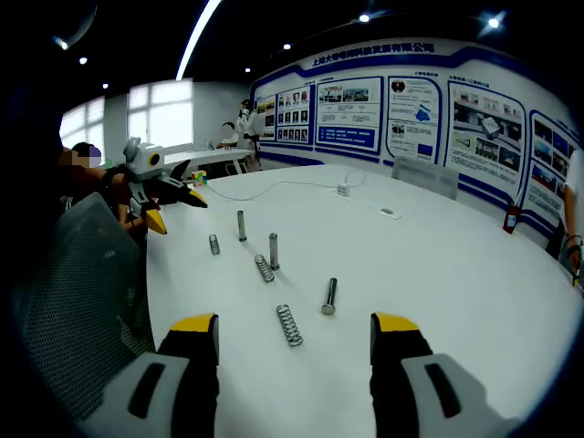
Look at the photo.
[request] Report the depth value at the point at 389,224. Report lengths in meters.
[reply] Approximately 0.448 m.
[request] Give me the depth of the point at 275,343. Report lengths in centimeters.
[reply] 17.5 cm.
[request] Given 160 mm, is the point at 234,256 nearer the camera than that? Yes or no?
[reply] no
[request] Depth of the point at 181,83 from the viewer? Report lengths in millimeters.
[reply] The point at 181,83 sits about 2915 mm away.
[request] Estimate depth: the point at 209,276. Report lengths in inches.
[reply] Depth: 10.4 in.
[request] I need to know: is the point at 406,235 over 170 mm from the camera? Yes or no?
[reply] yes
